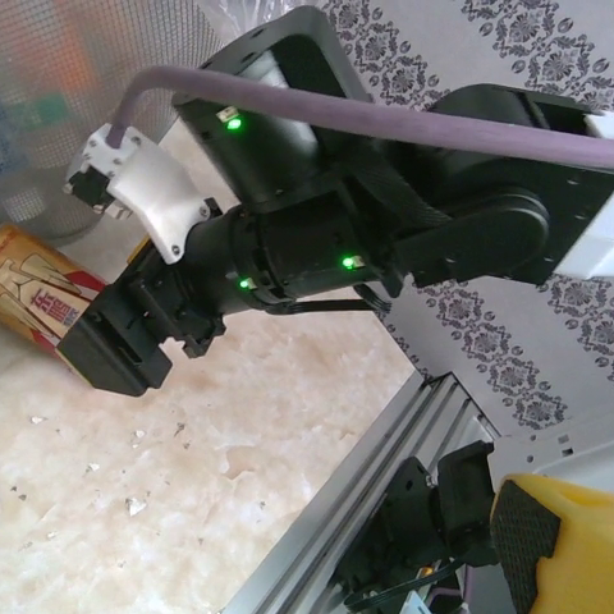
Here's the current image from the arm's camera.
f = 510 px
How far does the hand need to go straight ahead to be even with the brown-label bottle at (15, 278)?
257 mm
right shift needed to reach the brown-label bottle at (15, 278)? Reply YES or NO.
NO
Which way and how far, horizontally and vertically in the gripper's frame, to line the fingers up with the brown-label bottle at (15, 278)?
left 160 mm, then down 62 mm
